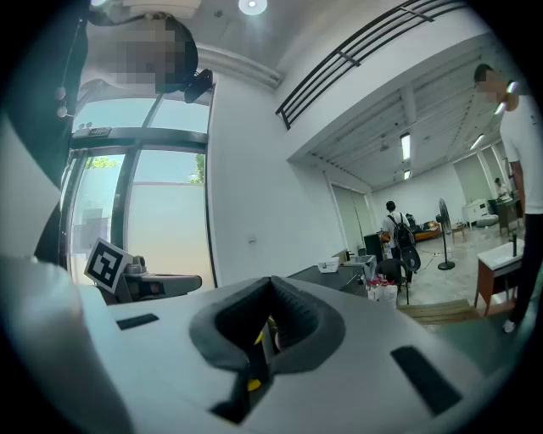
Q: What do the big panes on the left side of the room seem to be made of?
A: They seem to be made of glass set in dark frames.
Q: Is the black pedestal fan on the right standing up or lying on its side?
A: The fan is standing upright on the floor.
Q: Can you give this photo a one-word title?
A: Workshop
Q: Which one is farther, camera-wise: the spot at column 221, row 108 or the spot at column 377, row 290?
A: The spot at column 221, row 108
